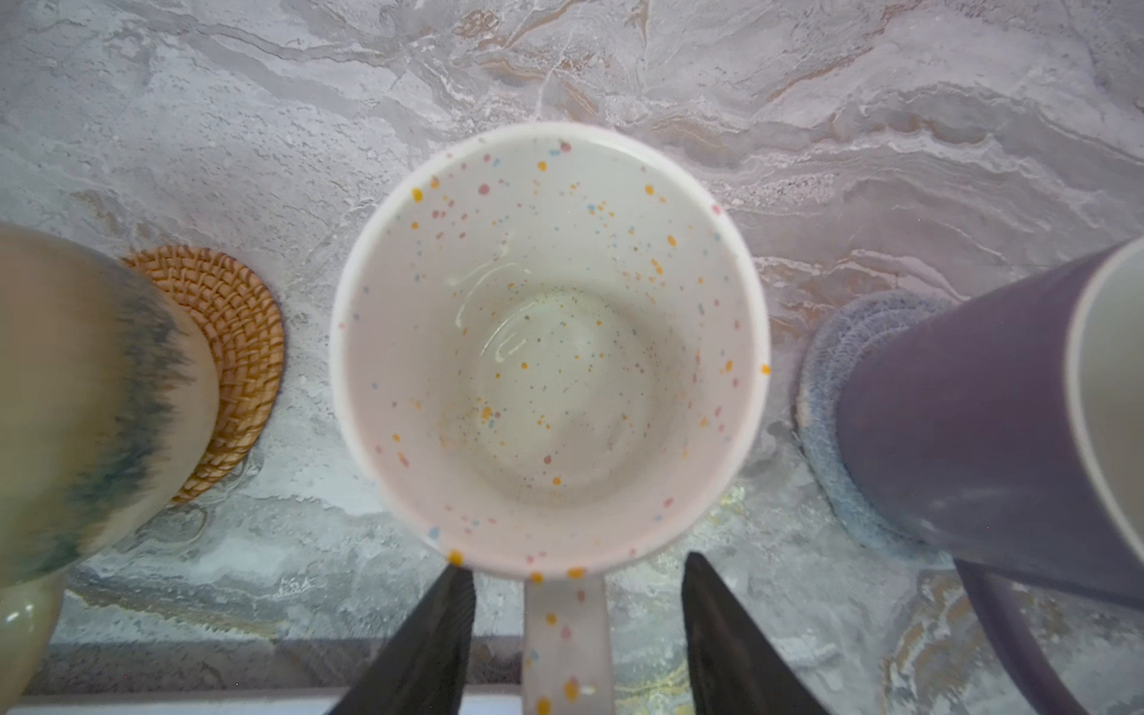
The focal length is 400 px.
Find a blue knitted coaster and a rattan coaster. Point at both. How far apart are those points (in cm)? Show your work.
Blue knitted coaster: at (830, 371), depth ~ 17.6 cm
Rattan coaster: at (239, 346), depth ~ 17.4 cm
Gap in the image plane ~ 25.8 cm
Depth gap = 17.6 - 17.4 = 0.2 cm
Straight-line distance = sqrt(gap in the image plane**2 + depth gap**2) = sqrt(25.8**2 + 0.2**2) = 25.8 cm
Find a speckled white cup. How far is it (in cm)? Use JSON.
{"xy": [552, 346], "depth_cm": 17.2}
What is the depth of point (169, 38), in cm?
21.4
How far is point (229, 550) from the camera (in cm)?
16.2
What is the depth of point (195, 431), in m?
0.137
